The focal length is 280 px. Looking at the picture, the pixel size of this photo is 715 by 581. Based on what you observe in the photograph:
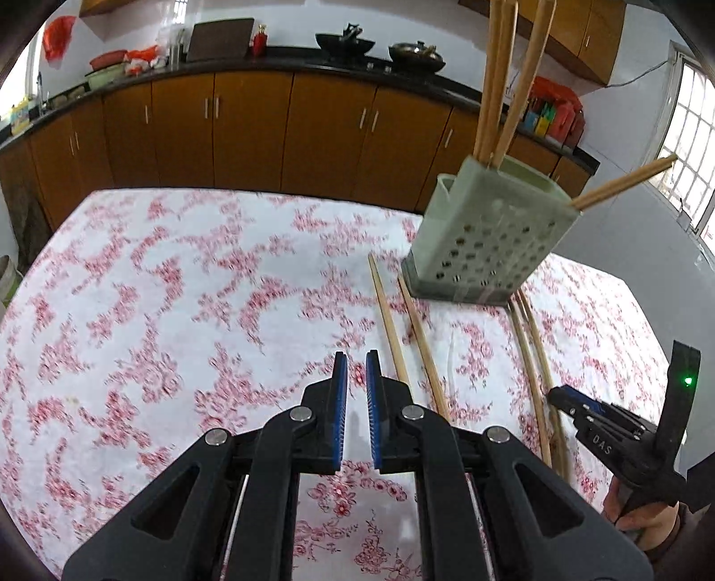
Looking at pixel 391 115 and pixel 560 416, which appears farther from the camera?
pixel 391 115

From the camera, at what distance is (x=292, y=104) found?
103.0cm

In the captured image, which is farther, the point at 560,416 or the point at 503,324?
the point at 503,324

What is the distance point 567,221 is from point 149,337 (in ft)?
1.208

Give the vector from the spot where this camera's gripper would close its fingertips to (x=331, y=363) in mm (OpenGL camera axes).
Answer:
(-19, -19, -68)

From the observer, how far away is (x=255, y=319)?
20.8cm

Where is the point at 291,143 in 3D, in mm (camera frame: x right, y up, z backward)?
(-320, 714, -1181)

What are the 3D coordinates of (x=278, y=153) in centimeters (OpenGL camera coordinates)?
(-39.0, 68.2, -121.6)

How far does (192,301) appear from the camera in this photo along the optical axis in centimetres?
20.3

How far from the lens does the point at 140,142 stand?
3.242 feet

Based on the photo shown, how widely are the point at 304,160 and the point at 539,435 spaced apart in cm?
140.0

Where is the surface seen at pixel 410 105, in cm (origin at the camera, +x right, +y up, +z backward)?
(25.4, 86.9, -107.0)

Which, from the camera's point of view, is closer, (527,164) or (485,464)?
(485,464)

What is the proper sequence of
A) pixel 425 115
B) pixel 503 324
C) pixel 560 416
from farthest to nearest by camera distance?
1. pixel 425 115
2. pixel 503 324
3. pixel 560 416

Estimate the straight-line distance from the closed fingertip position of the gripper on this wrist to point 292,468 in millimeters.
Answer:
76

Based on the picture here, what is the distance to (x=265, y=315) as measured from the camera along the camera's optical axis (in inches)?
8.39

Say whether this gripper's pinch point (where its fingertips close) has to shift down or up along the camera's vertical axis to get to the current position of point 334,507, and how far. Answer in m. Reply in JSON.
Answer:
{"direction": "down", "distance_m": 0.097}

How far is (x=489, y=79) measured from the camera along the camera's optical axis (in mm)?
104

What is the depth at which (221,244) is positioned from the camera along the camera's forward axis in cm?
25.0

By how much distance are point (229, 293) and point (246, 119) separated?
4.064 feet

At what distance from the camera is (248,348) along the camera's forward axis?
0.190m

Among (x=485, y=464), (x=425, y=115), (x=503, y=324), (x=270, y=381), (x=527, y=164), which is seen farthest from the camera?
(x=527, y=164)

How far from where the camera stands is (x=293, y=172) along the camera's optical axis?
51.41 inches

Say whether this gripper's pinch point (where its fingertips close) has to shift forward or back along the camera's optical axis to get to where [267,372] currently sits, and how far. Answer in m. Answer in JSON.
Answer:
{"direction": "forward", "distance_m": 0.051}

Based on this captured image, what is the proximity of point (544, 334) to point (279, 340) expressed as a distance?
293 millimetres

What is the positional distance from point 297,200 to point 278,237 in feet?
0.250

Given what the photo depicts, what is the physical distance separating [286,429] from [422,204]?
158.1 centimetres
